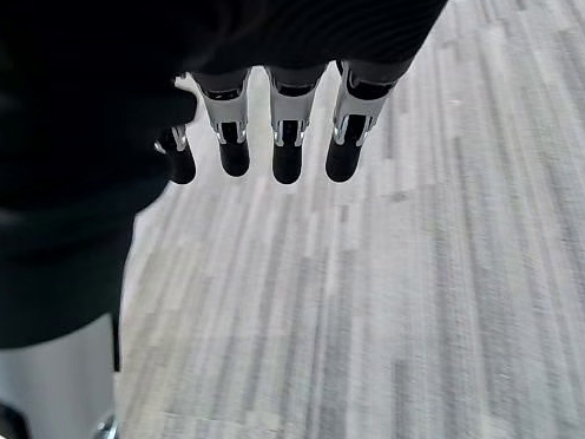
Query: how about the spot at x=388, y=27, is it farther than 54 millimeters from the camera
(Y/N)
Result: Y.
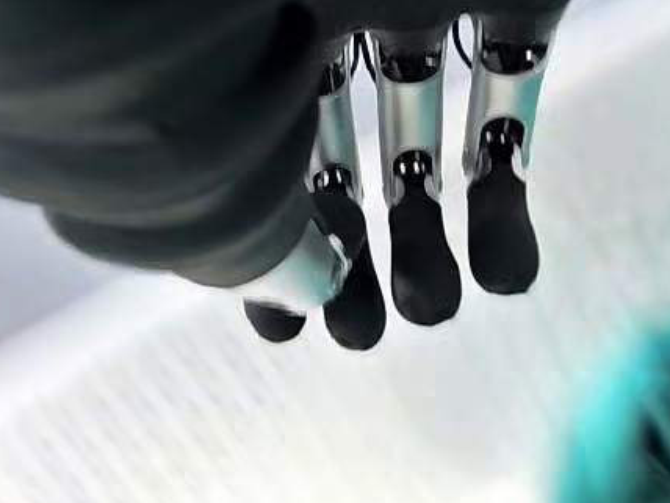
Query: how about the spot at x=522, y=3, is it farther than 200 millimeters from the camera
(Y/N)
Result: N.
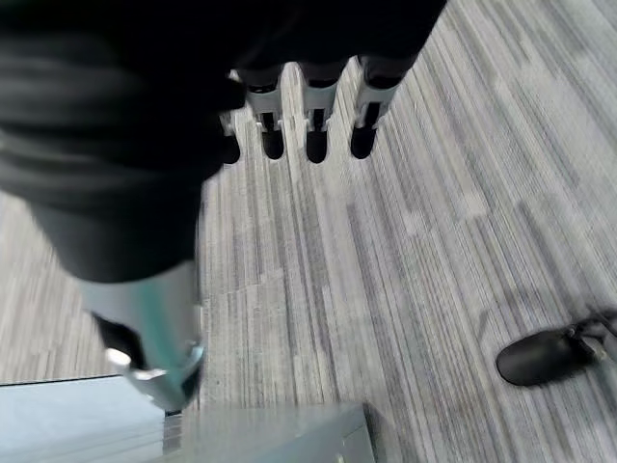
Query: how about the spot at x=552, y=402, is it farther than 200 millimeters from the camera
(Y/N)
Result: Y.
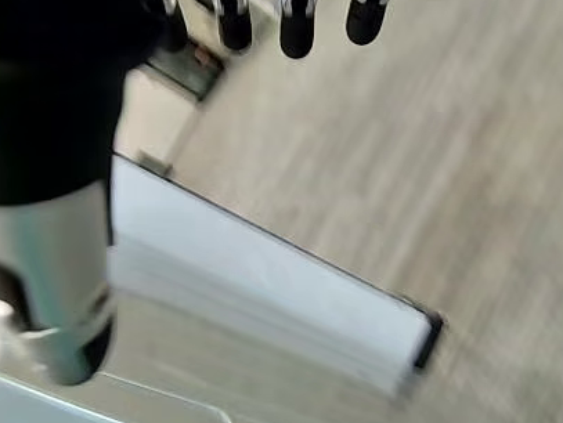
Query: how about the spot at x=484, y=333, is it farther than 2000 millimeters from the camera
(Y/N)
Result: N.
